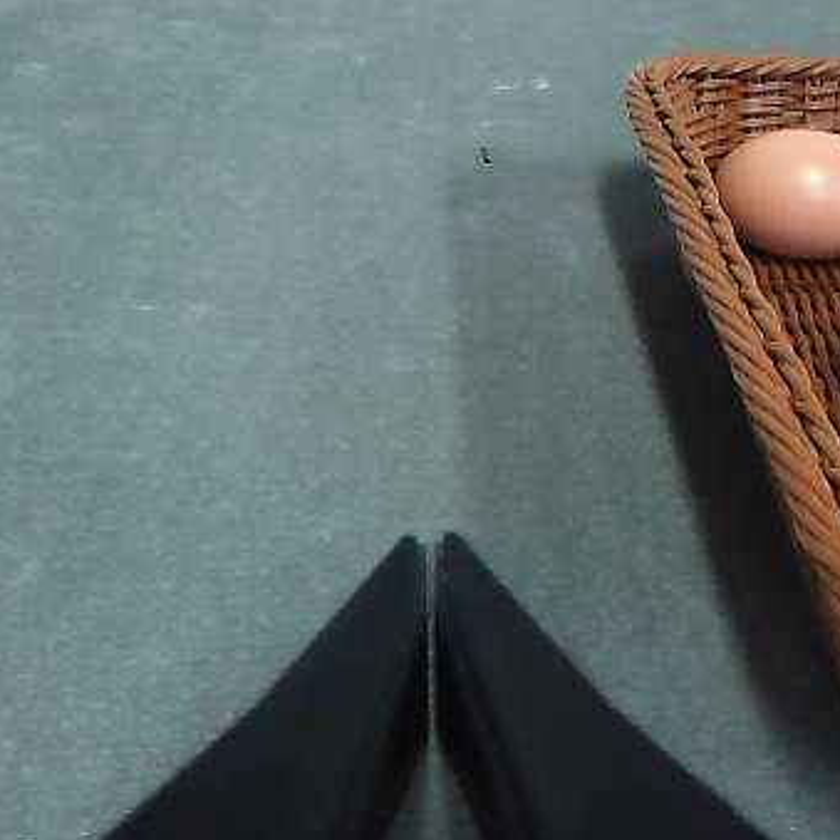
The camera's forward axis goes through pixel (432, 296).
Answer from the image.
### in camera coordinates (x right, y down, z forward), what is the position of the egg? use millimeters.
(126, -34, 376)

